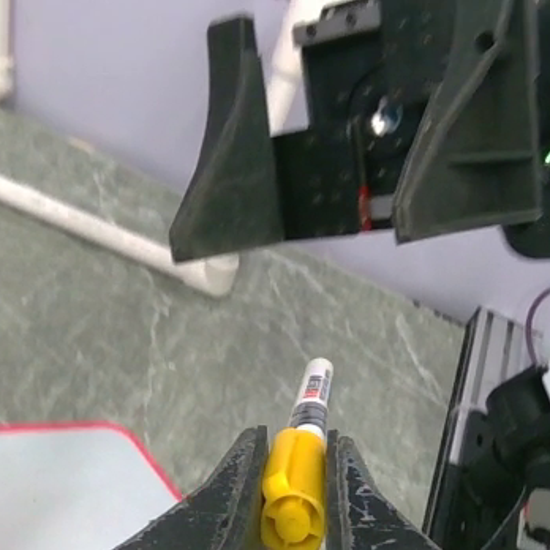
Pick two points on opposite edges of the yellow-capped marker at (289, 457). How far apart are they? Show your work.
Real size ≈ 1.0 cm
Opposite edges: (270, 457), (323, 459)
Size in the image = √((323 − 270)² + (459 − 457)²) = 53 px
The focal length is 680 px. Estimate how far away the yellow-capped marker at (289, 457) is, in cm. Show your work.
Distance from the camera = focal length × real size ÷ size in the image = 680 × 1.0 ÷ 53 = 12.8 cm
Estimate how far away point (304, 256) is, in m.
0.85
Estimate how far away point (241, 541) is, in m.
0.09
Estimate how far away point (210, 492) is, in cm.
10.7
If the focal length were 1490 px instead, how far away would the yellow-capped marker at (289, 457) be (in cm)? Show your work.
Distance from the camera = focal length × real size ÷ size in the image = 1490 × 1.0 ÷ 53 = 28.1 cm
